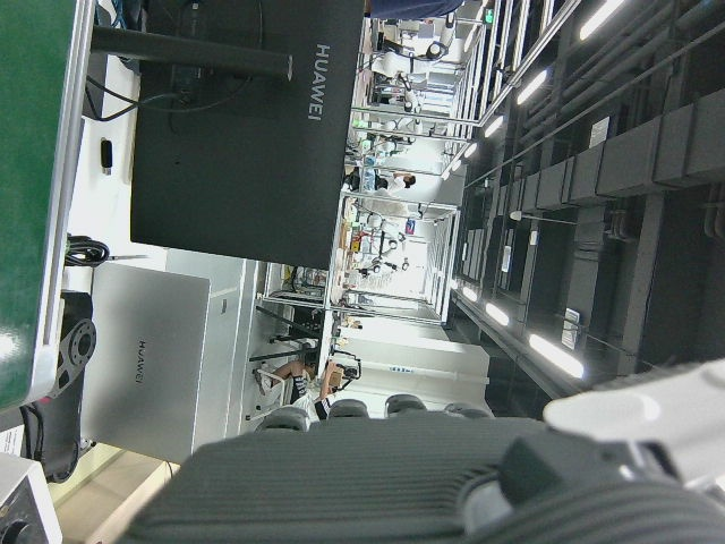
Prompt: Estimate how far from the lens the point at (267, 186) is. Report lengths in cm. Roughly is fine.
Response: 78 centimeters

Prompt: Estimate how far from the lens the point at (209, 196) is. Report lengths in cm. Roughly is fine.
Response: 79 centimeters

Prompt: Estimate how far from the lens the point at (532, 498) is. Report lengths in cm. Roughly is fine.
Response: 8 centimeters

